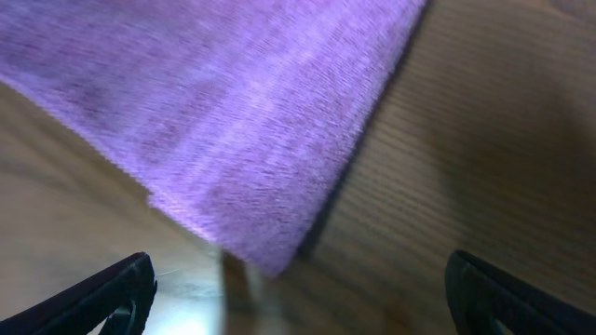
- What's the left-right separation from the fingertips to the purple cloth at (x=218, y=91)? (in inches) Return JSON. Count right as positive.
- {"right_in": -1.4}
- Along the approach vector, what's the offset from the TCP to the purple cloth at (x=218, y=91)? (in inches) Return JSON.
- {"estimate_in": 2.9}
- For the gripper to line up with the purple cloth at (x=218, y=91), what vertical move in the gripper's own frame is needed? (in inches) Return JSON. Use signs: + is down.
- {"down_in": -1.7}
